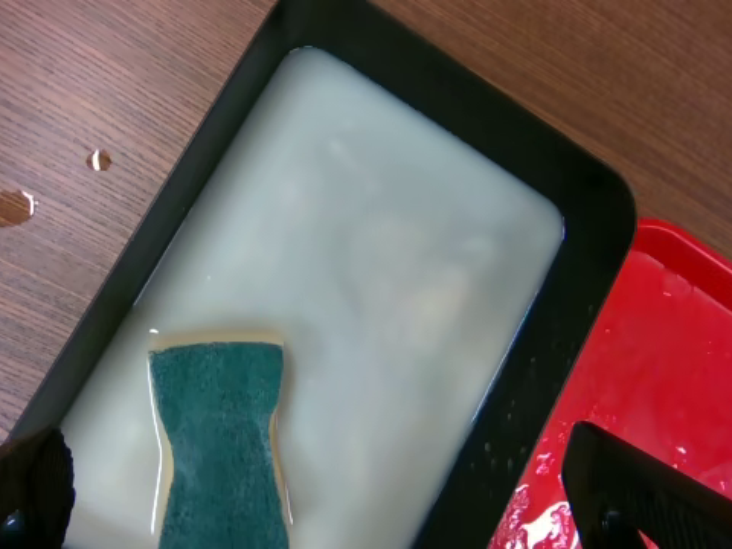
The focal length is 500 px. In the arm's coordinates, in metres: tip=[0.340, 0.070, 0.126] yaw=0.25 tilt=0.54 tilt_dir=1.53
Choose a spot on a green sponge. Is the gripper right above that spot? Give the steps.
Green sponge: pixel (217, 378)
Going straight down, the gripper lands at: (270, 375)
Gap right in the image ≈ -0.021 m
Gap up in the image ≈ -0.001 m
Image right, in the arm's axes = (cos(yaw), sin(yaw)) = (cos(0.25), sin(0.25)) = (0.969, 0.247)
Image up, in the arm's axes = (-sin(yaw), cos(yaw)) = (-0.247, 0.969)
Move = gap right × image right + gap up × image up = -0.021 × (0.969, 0.247) + (-0.001) × (-0.247, 0.969) = (-0.020, -0.006) m
Goal = tip + move = (0.340, 0.070) + (-0.020, -0.006) = (0.320, 0.064) m
Length of the move = √((-0.020)² + (-0.006)²) = 0.021 m
Lined up (within 0.02 m)? 0.021 ≥ 0.02, so no
